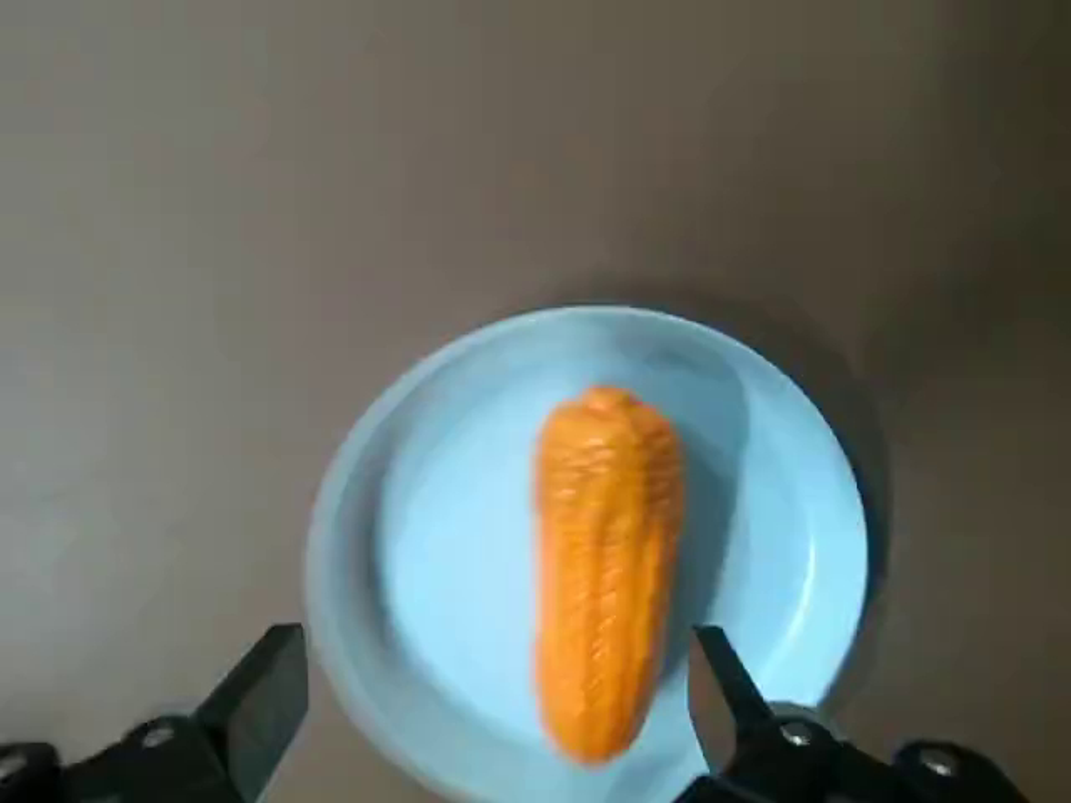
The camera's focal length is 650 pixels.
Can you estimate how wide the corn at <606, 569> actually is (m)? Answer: around 0.039 metres
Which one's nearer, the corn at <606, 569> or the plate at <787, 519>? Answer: the corn
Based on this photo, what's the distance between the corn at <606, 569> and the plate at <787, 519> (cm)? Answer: around 7.7 centimetres
